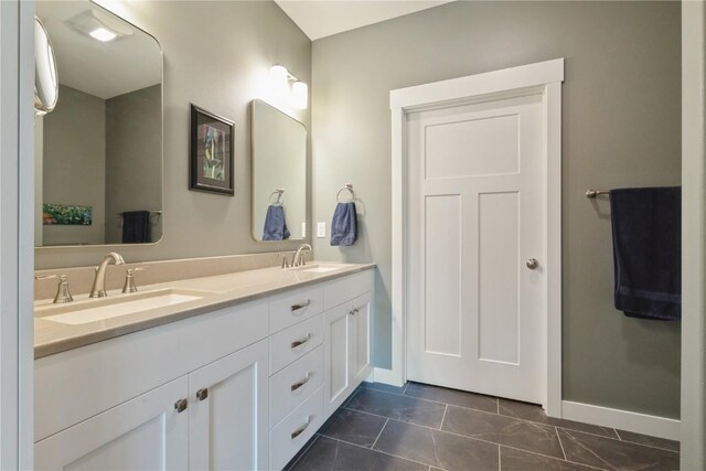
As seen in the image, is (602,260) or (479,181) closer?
(602,260)

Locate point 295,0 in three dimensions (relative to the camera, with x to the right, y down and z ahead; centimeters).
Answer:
(-38, -156, 209)

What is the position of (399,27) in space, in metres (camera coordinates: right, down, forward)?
(0.33, -1.49, 2.24)

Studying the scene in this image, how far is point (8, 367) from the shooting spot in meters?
0.44

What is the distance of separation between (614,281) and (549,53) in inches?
53.6

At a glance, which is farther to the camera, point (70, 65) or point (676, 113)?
point (676, 113)

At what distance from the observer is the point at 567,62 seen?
1.82 meters

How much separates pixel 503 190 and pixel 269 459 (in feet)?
6.31

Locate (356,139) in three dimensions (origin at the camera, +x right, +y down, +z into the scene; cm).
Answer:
(3, -72, 237)

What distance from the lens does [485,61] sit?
2.02m

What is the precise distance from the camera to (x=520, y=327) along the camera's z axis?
6.64 feet

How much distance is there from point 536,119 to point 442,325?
1474mm

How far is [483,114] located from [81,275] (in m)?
2.28

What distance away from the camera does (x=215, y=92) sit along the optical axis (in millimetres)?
1673

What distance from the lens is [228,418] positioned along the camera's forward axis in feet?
3.38

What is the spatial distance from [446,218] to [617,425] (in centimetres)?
149

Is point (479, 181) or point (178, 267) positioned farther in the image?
point (479, 181)

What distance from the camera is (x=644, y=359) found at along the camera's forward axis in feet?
5.59

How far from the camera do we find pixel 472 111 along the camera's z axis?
2115 mm

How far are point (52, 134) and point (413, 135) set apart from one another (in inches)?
75.9

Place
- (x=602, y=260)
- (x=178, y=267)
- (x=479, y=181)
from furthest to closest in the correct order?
(x=479, y=181), (x=602, y=260), (x=178, y=267)

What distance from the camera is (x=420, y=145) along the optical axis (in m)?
2.26

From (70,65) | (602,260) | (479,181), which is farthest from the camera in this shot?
(479,181)
